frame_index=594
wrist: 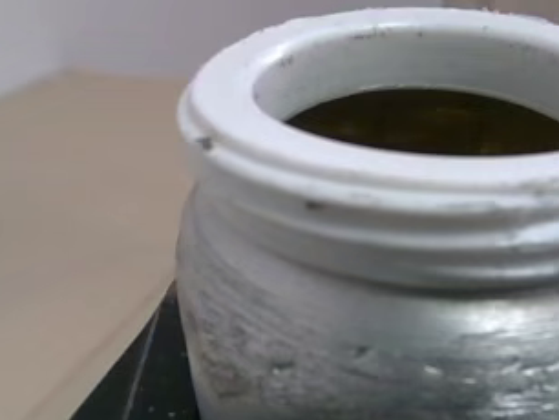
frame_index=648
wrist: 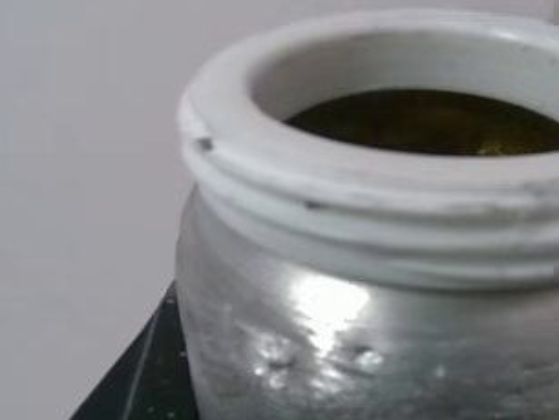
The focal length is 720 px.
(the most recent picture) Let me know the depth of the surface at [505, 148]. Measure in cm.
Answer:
Approx. 7.0 cm.
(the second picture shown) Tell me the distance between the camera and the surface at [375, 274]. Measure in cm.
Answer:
Approx. 5.3 cm.
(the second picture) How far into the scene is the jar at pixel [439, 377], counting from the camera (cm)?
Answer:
Approx. 5.3 cm.
